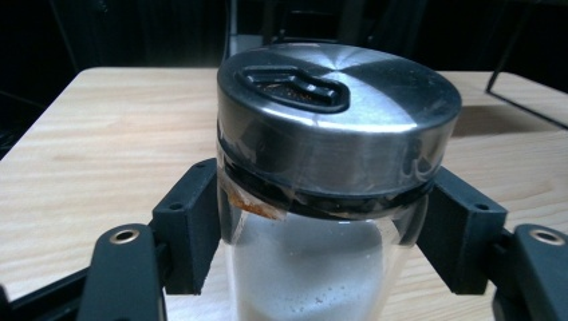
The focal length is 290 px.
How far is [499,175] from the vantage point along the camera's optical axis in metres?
0.321

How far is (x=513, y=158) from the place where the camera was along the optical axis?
0.358m

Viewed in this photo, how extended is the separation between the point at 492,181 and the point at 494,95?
0.356m

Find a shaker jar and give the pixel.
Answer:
(327, 166)

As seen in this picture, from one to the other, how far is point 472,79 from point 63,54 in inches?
55.04

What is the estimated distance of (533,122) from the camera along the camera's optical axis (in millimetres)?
471

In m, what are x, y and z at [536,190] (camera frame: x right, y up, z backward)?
(0.266, -0.031, -0.304)

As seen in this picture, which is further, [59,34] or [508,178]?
[59,34]

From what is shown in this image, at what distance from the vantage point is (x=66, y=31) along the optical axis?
1114 mm

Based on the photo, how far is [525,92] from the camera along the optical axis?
1.964 ft

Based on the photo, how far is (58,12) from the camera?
3.503 feet

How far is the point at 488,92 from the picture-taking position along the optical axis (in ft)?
1.903

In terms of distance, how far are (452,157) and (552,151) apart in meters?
0.160

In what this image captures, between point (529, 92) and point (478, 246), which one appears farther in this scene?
point (529, 92)

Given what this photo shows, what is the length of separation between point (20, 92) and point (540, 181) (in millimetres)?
1430

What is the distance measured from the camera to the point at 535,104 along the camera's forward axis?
0.536 metres

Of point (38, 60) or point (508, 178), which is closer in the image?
point (508, 178)

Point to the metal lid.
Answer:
(338, 121)

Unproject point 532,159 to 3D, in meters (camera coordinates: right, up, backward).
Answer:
(0.310, 0.002, -0.360)
